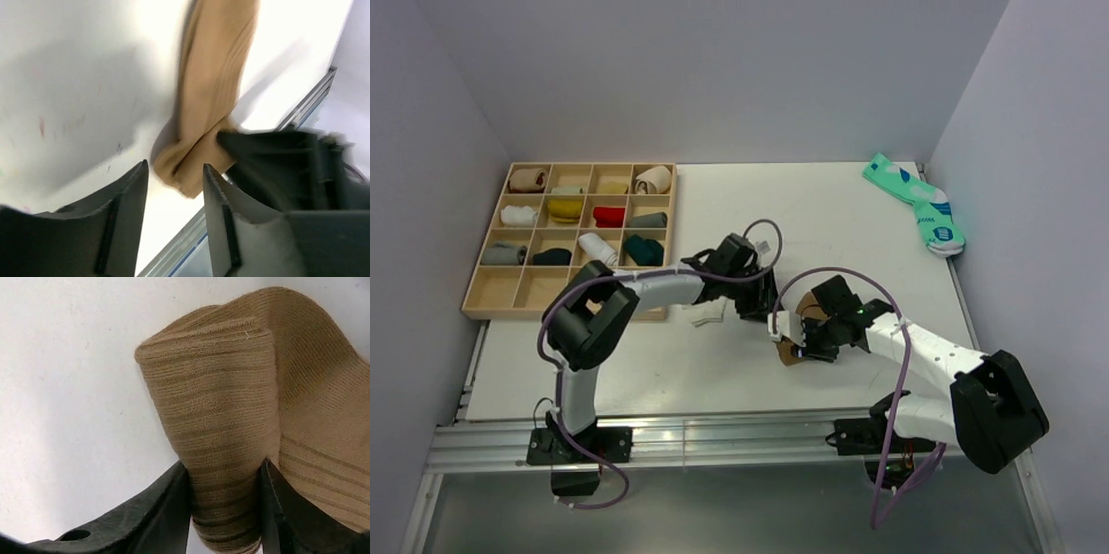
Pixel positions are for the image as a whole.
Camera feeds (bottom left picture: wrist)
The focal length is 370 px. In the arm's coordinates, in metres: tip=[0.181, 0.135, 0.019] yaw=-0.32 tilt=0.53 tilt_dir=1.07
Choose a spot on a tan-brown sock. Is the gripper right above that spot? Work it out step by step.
Tan-brown sock: at (352, 423)
Where the gripper would land: (224, 467)
Error right in the picture ≈ 0.053 m
Error up in the picture ≈ 0.014 m
Picture right, in the arm's axes = (cos(yaw), sin(yaw)) = (cos(-0.32), sin(-0.32)) = (0.949, -0.315)
Picture up, in the arm's axes = (-sin(yaw), cos(yaw)) = (0.315, 0.949)
Move = error right × picture right + error up × picture up = 0.053 × (0.949, -0.315) + 0.014 × (0.315, 0.949) = (0.055, -0.003) m
Target = tip + move = (0.181, 0.135) + (0.055, -0.003) = (0.236, 0.132) m
Length of the move = √(0.055² + (-0.003)²) = 0.055 m
Lined up (within 0.02 m)? 0.055 ≥ 0.02, so no
